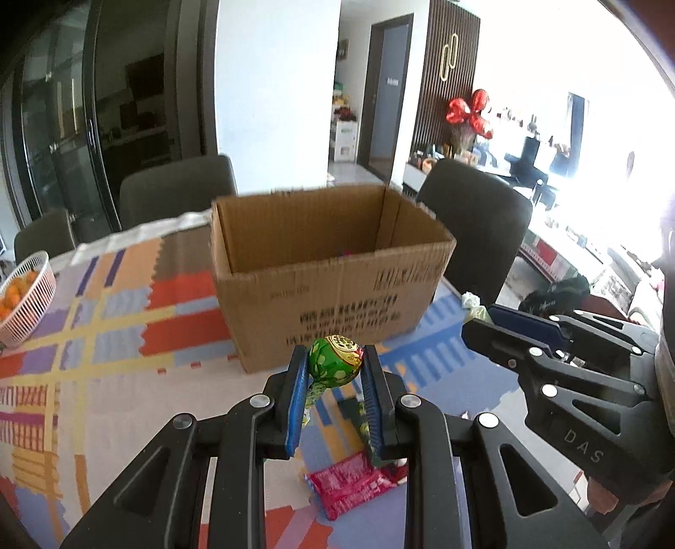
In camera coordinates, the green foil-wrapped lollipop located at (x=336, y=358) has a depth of 106 mm.
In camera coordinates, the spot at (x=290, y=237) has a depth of 339 mm.
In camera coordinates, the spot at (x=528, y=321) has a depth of 124 mm.
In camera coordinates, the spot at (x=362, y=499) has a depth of 177 mm.
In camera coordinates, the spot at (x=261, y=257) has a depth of 344 mm.
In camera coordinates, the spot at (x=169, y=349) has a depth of 289 mm.
